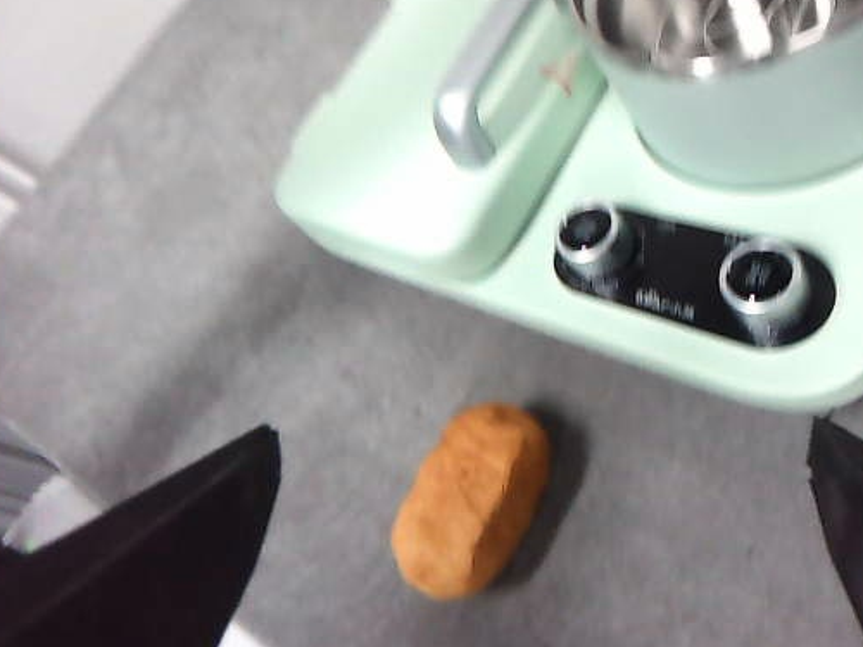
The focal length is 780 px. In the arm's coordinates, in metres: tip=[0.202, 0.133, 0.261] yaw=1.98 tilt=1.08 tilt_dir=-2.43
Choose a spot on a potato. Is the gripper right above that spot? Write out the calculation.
Potato: pixel (470, 499)
Going straight down, the gripper lands: below the picture
Gap right in the picture ≈ -0.136 m
Gap up in the picture ≈ 0.071 m
Picture right, in the arm's axes = (cos(yaw), sin(yaw)) = (cos(1.98), sin(1.98)) = (-0.398, 0.917)
Picture up, in the arm's axes = (-sin(yaw), cos(yaw)) = (-0.917, -0.398)
Move = gap right × picture right + gap up × picture up = -0.136 × (-0.398, 0.917) + 0.071 × (-0.917, -0.398) = (-0.011, -0.153) m
New position = tip + move = (0.202, 0.133) + (-0.011, -0.153) = (0.191, -0.020) m
Length of the move = √((-0.011)² + (-0.153)²) = 0.153 m
Lined up (within 0.02 m)? 0.153 ≥ 0.02, so no
